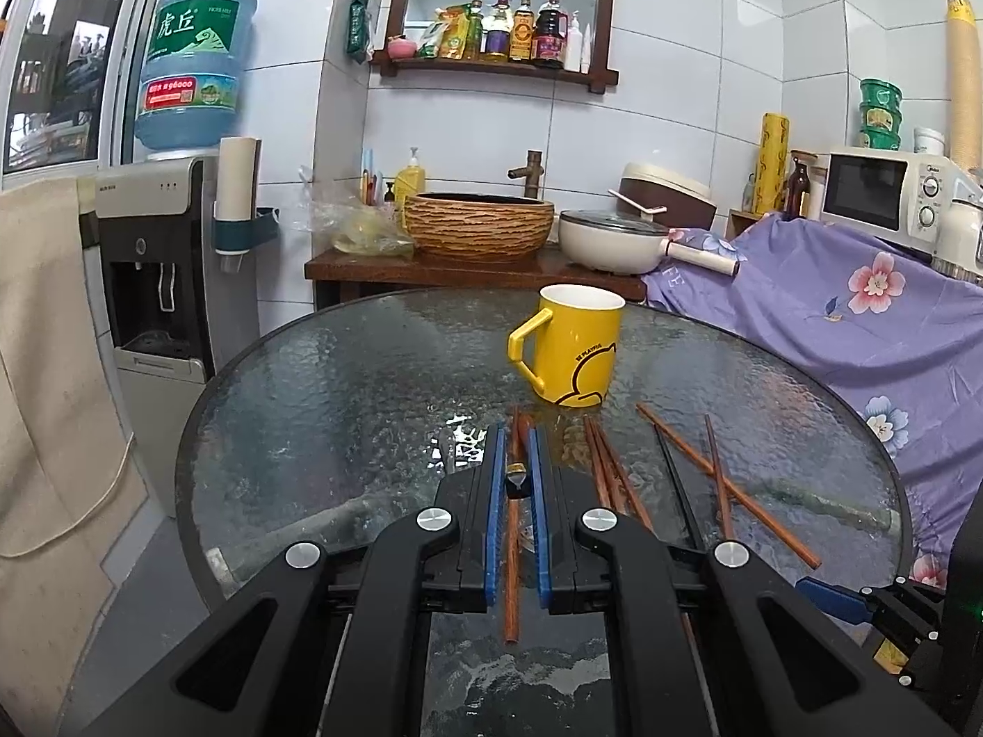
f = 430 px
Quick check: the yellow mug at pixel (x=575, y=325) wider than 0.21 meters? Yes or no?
No
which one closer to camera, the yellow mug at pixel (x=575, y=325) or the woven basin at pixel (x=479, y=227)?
yellow mug
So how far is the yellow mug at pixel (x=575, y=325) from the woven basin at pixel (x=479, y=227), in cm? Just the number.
60.0
